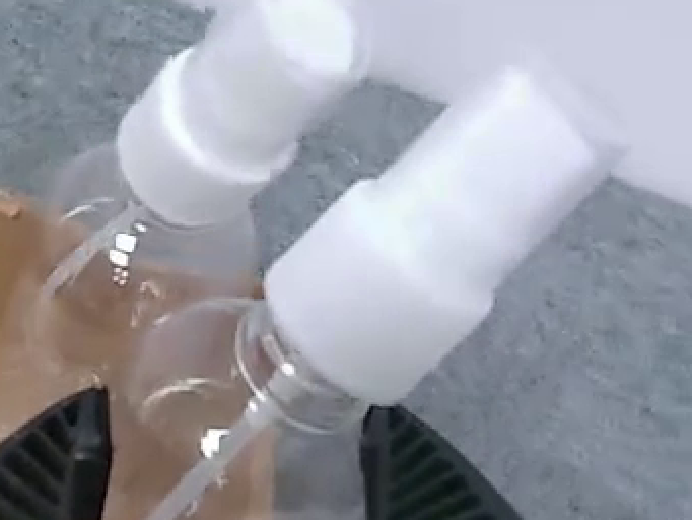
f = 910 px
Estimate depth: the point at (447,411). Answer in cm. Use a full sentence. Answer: The distance between the lens and the point at (447,411) is 33.9 centimetres.
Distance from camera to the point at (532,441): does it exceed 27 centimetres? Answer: yep
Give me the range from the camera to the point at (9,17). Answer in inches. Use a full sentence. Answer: The point at (9,17) lies at roughly 13.9 inches from the camera.
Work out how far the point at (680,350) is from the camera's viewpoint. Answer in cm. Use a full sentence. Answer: The range from the camera to the point at (680,350) is 40.7 centimetres.
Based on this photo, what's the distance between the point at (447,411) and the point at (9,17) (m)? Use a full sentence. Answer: Measured in 3D, the distance from the point at (447,411) to the point at (9,17) is 0.229 metres.
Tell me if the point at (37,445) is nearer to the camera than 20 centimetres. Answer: yep
